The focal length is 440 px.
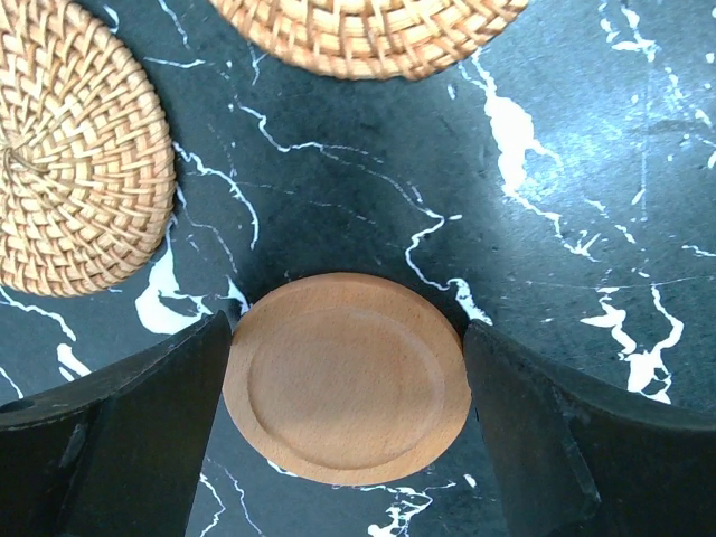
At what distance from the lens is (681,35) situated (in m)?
0.114

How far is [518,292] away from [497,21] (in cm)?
8.0

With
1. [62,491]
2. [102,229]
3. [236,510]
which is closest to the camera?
[62,491]

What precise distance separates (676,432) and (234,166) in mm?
124

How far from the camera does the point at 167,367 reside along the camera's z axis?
99 millimetres

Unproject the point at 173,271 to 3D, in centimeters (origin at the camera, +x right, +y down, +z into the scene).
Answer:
(-6.1, 0.0, 15.1)

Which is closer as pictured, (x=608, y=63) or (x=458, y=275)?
(x=608, y=63)

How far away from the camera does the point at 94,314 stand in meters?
0.160

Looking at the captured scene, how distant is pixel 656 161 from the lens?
0.126 metres

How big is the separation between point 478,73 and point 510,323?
80mm

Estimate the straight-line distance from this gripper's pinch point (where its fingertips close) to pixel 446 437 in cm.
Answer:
5.4

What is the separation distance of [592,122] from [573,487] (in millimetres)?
98

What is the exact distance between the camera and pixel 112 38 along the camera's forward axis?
0.394 feet

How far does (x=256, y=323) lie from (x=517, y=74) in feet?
0.356

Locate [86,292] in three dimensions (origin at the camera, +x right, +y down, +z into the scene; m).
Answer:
(-0.090, 0.007, 0.149)

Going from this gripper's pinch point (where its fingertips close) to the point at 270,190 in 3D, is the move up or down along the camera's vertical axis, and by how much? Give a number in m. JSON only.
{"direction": "up", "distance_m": 0.044}

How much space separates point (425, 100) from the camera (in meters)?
0.124

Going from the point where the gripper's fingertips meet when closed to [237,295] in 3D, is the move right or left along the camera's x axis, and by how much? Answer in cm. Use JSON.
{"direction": "left", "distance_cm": 3.7}

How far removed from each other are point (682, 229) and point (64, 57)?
188 mm

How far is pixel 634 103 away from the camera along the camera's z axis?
0.395 ft

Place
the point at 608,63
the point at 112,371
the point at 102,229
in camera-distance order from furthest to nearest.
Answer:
the point at 102,229, the point at 608,63, the point at 112,371

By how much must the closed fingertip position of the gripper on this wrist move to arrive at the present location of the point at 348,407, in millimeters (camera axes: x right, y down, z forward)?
(1, 29, 4)

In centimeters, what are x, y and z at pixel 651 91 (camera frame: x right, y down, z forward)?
(8.3, -4.9, 11.9)

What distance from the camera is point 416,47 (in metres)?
0.114

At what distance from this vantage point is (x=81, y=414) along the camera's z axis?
0.226 feet

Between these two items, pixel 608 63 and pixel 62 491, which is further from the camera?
pixel 608 63

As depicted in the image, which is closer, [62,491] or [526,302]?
[62,491]
